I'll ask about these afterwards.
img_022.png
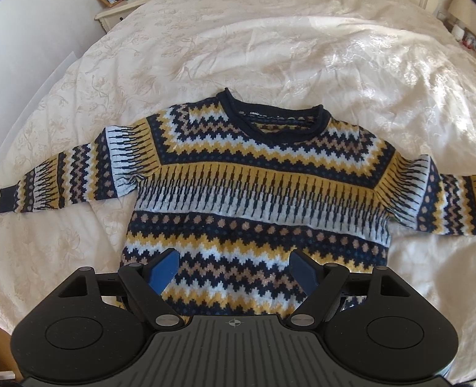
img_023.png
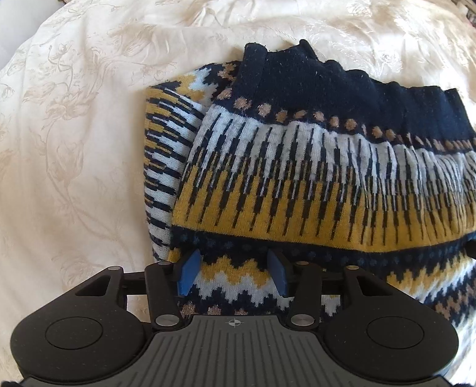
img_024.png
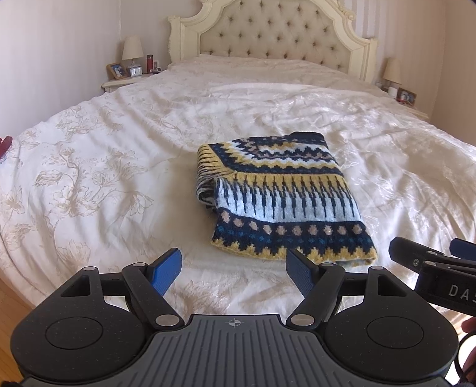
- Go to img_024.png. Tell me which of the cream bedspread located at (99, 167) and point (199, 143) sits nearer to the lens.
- the cream bedspread located at (99, 167)
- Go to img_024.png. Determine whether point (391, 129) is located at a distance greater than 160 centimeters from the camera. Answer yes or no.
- no
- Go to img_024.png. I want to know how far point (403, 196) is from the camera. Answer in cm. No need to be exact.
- ~35 centimeters
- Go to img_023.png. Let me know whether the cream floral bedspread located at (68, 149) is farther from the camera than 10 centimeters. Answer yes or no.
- yes
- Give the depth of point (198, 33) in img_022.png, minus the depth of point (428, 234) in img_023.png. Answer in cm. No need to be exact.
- 40 centimeters
